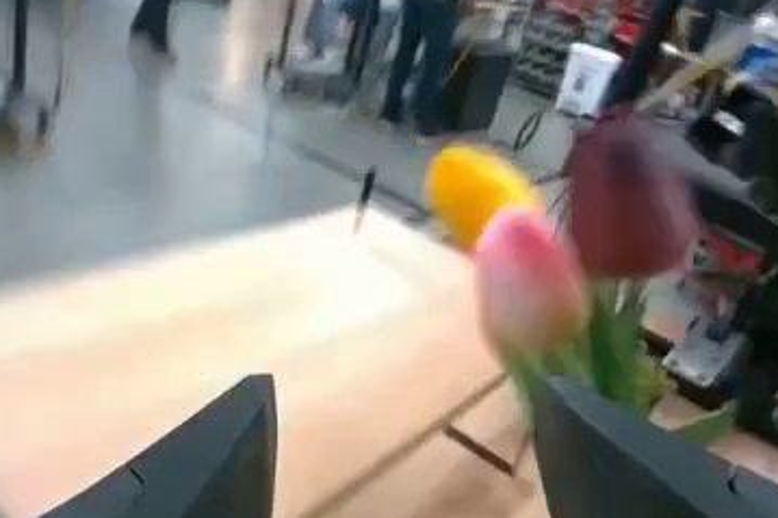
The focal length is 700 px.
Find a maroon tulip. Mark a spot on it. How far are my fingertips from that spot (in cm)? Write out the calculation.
Where the fingertips would meet: at (409, 407), depth ≈ 11.0 cm
Maroon tulip: at (633, 224), depth ≈ 18.6 cm
Ahead = object depth - fingertip depth = 18.6 - 11.0 = 7.6 cm
Right of the fingertips ≈ 6.7 cm
Down from the fingertips ≈ -3.5 cm
Straight-line distance = √(ahead² + right² + down²) = √(7.6² + 6.7² + (-3.5)²) = 10.7 cm
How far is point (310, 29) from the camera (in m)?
4.277
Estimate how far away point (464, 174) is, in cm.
24.3
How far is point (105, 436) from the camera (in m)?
0.289
